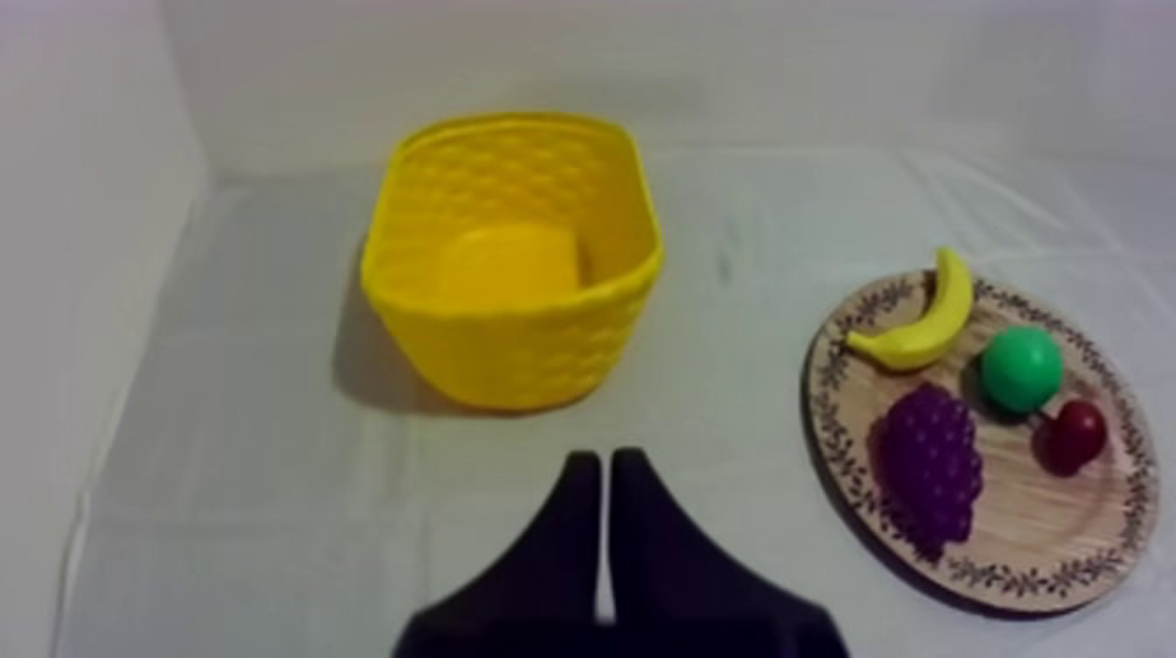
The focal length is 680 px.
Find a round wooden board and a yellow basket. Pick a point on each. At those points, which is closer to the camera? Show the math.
Round wooden board: at (1047, 553), depth ≈ 37.4 cm
Yellow basket: at (492, 172), depth ≈ 57.2 cm
Compare the depths: 37.4 < 57.2
Answer: round wooden board
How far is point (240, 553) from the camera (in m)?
0.390
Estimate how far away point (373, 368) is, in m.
0.500
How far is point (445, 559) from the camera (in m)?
0.396
